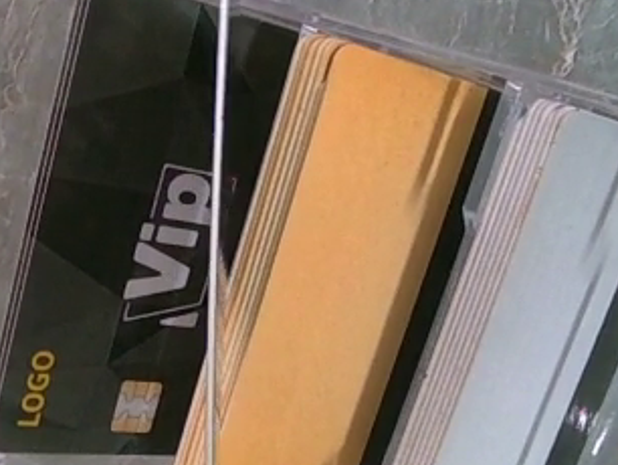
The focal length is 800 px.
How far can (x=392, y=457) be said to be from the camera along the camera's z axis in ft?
0.472

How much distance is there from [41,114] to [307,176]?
10.0cm

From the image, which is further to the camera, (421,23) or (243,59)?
(421,23)

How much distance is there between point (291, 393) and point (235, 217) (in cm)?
3.2

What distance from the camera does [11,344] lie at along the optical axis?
0.429 feet

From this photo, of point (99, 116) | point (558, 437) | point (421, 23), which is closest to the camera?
point (99, 116)

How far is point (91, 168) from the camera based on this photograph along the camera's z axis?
0.129m

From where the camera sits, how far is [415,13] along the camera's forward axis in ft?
0.592

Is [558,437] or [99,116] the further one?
[558,437]

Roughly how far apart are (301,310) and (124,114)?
4.4 centimetres

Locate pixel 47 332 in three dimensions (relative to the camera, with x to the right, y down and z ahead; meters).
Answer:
(-0.046, 0.017, 0.134)

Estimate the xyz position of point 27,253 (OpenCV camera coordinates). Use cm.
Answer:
(-4.7, 0.4, 12.8)

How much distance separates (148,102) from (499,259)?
0.208ft

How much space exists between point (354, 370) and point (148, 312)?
0.038m

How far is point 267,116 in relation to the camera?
0.429 ft

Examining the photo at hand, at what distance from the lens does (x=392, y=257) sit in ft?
0.446

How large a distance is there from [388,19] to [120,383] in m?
0.099

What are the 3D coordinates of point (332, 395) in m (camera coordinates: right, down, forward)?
(0.004, 0.028, 0.140)

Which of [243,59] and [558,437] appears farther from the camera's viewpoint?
[558,437]

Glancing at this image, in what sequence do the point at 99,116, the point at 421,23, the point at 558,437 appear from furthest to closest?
1. the point at 421,23
2. the point at 558,437
3. the point at 99,116

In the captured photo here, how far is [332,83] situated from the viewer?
0.126m

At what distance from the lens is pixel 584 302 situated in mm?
146

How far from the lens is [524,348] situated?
14.0cm
